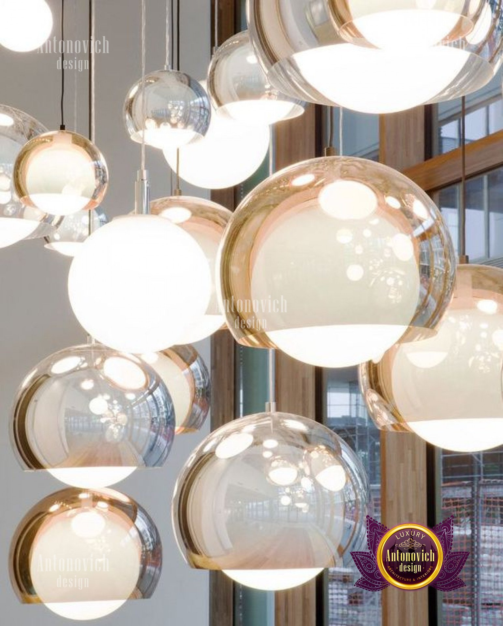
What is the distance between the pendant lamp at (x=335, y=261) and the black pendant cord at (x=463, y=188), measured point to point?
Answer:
0.93 m
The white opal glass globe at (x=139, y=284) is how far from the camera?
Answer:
3.20 m
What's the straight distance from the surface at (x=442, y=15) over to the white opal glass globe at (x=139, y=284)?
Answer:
0.97 m
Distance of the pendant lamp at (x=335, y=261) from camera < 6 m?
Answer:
Yep
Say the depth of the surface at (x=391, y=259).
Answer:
2.71 m
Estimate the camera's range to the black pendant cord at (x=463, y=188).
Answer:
3.56 m
